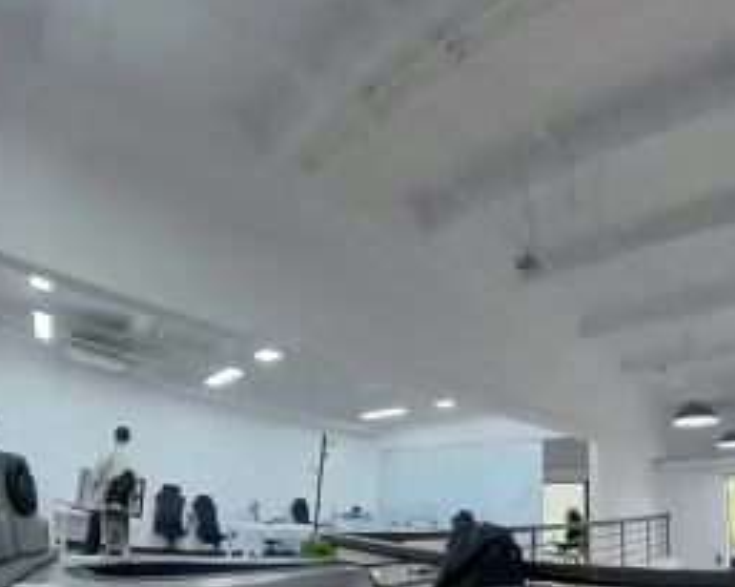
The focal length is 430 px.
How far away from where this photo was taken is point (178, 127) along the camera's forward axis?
9.191 feet

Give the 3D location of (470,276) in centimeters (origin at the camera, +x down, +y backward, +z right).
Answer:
(-17.2, -392.8, 92.1)

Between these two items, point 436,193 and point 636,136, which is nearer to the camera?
point 636,136

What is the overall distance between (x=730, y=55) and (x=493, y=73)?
1.375 meters

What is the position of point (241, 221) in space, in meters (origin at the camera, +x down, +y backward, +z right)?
(-0.460, -2.940, -0.810)

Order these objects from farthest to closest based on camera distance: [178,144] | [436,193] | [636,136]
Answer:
[436,193], [178,144], [636,136]

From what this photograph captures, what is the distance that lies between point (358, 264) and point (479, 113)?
1.376 m

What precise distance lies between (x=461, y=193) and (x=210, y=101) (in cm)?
176.7

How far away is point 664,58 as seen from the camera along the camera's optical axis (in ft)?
6.392

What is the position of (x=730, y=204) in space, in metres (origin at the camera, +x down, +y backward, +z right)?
(-0.852, -2.629, 2.768)

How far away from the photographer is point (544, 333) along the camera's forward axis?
4353 mm

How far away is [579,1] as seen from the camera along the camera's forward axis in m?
1.840

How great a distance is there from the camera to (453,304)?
12.306ft

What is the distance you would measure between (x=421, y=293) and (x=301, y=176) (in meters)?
1.288

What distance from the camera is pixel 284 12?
2.157m

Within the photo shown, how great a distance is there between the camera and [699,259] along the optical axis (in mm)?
3210

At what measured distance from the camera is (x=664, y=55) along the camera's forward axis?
6.329 ft

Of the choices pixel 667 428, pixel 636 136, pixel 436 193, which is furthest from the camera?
pixel 667 428

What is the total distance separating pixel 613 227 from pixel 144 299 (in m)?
3.446

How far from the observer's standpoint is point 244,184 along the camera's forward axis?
9.800 ft

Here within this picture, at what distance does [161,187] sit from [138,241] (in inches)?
14.04

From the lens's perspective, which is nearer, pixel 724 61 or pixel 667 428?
pixel 724 61
